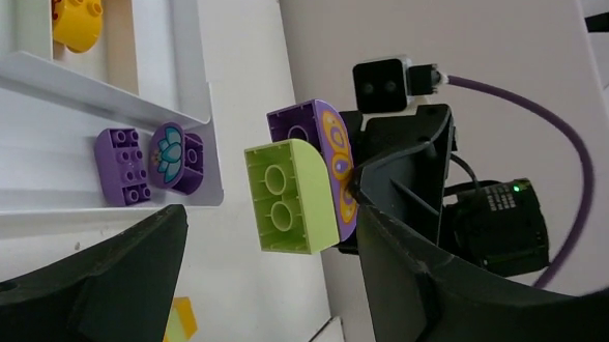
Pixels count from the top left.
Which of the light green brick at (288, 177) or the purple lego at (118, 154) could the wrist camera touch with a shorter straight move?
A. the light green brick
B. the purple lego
A
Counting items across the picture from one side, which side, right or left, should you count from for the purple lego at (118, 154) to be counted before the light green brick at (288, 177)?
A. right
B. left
B
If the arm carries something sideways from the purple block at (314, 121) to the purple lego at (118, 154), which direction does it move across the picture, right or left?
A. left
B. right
A
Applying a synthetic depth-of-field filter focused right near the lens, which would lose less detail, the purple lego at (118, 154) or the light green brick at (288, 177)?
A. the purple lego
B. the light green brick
B
